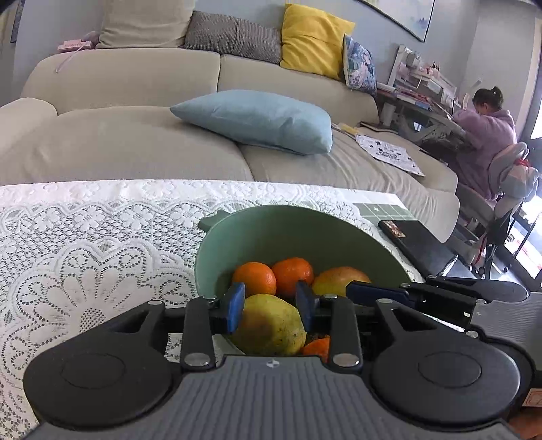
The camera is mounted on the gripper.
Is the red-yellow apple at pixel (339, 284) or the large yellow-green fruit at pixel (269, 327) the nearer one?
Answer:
The large yellow-green fruit
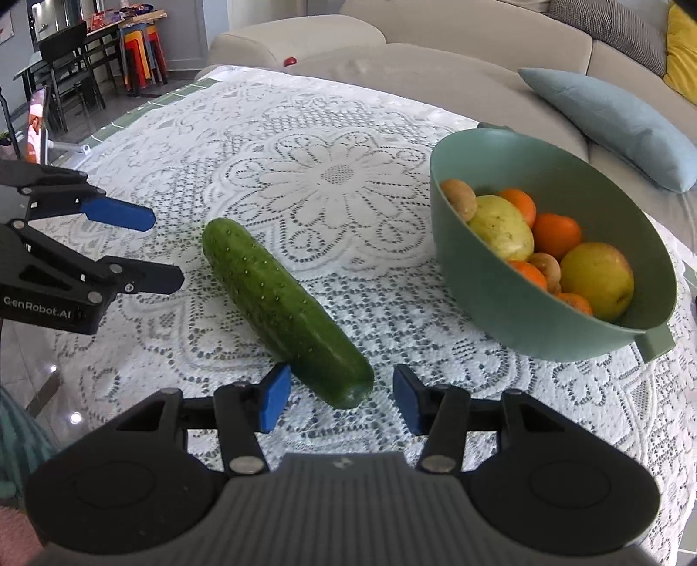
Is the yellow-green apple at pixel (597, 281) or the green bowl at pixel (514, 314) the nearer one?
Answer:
The green bowl
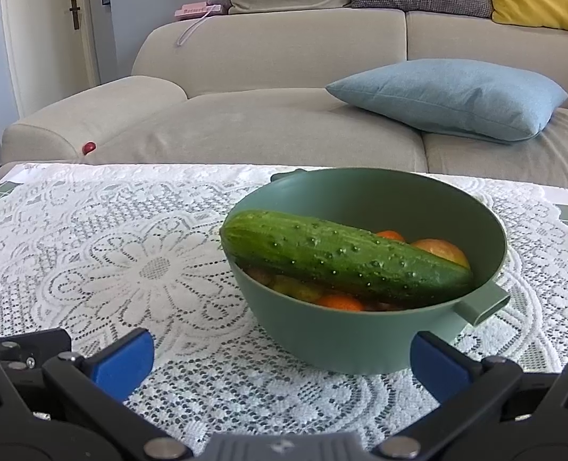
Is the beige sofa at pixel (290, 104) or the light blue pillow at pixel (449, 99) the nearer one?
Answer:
The light blue pillow
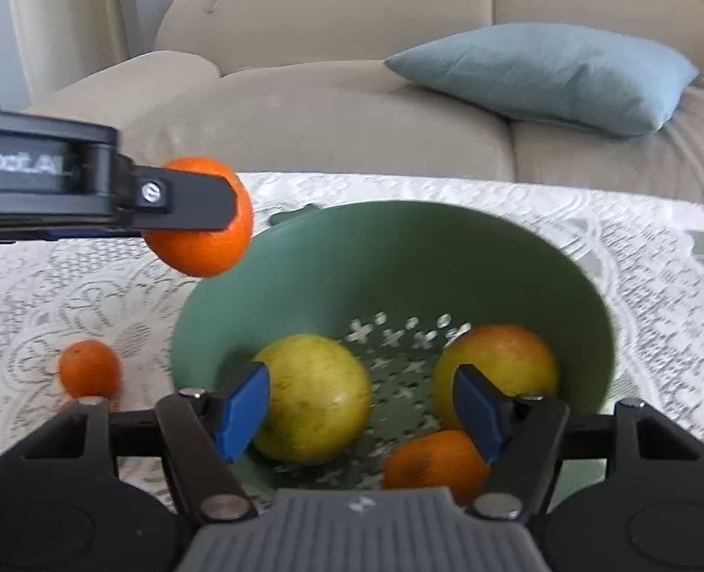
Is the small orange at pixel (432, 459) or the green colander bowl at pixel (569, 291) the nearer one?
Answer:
The small orange
